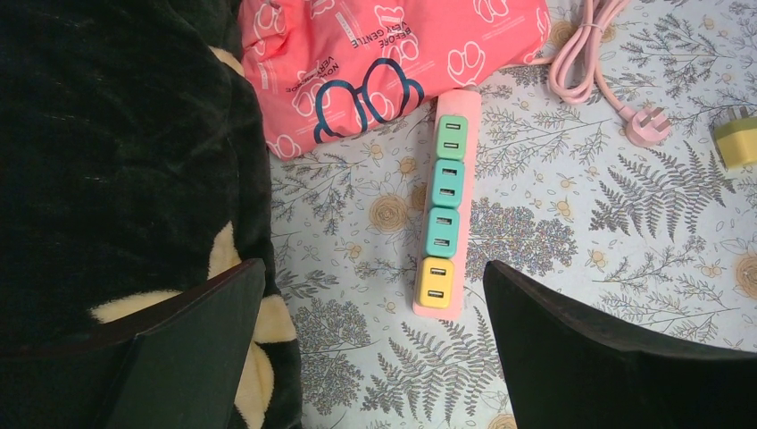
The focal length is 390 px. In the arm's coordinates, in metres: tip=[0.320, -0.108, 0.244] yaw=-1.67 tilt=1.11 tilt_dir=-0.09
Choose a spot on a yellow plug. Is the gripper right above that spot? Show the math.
Yellow plug: at (736, 133)
Where the gripper would land: (383, 293)
Error right in the image ~ 0.352 m
Error up in the image ~ 0.154 m
Image right, in the arm's axes = (cos(yaw), sin(yaw)) = (cos(-1.67), sin(-1.67)) = (-0.099, -0.995)
Image up, in the arm's axes = (-sin(yaw), cos(yaw)) = (0.995, -0.099)
Move = error right * image right + error up * image up = 0.352 * (-0.099, -0.995) + 0.154 * (0.995, -0.099) = (0.118, -0.365) m
Target = tip + move = (0.320, -0.108) + (0.118, -0.365) = (0.438, -0.473) m
Distance to move = sqrt(0.118**2 + (-0.365)**2) = 0.384 m
Lined up (within 0.02 m)? 0.384 >= 0.02, so no
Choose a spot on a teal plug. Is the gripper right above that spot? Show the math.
Teal plug: at (443, 225)
Where the gripper would land: (383, 293)
Error right in the image ~ 0.050 m
Error up in the image ~ 0.051 m
Image right, in the arm's axes = (cos(yaw), sin(yaw)) = (cos(-1.67), sin(-1.67)) = (-0.099, -0.995)
Image up, in the arm's axes = (-sin(yaw), cos(yaw)) = (0.995, -0.099)
Move = error right * image right + error up * image up = 0.050 * (-0.099, -0.995) + 0.051 * (0.995, -0.099) = (0.046, -0.055) m
Target = tip + move = (0.320, -0.108) + (0.046, -0.055) = (0.366, -0.163) m
Distance to move = sqrt(0.046**2 + (-0.055)**2) = 0.072 m
Lined up (within 0.02 m)? 0.072 >= 0.02, so no
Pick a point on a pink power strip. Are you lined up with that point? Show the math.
Pink power strip: at (458, 103)
Where the gripper would land: (383, 293)
Error right in the image ~ 0.077 m
Error up in the image ~ 0.188 m
Image right, in the arm's axes = (cos(yaw), sin(yaw)) = (cos(-1.67), sin(-1.67)) = (-0.099, -0.995)
Image up, in the arm's axes = (-sin(yaw), cos(yaw)) = (0.995, -0.099)
Move = error right * image right + error up * image up = 0.077 * (-0.099, -0.995) + 0.188 * (0.995, -0.099) = (0.179, -0.095) m
Target = tip + move = (0.320, -0.108) + (0.179, -0.095) = (0.499, -0.203) m
Distance to move = sqrt(0.179**2 + (-0.095)**2) = 0.203 m
Lined up (within 0.02 m)? 0.203 >= 0.02, so no
